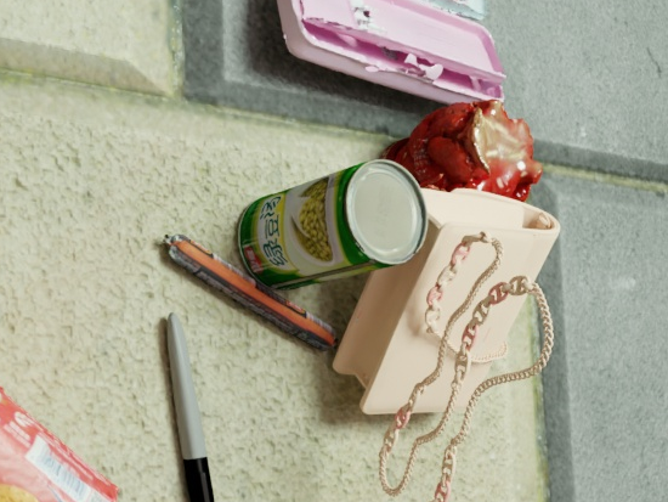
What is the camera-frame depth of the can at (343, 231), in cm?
72.2
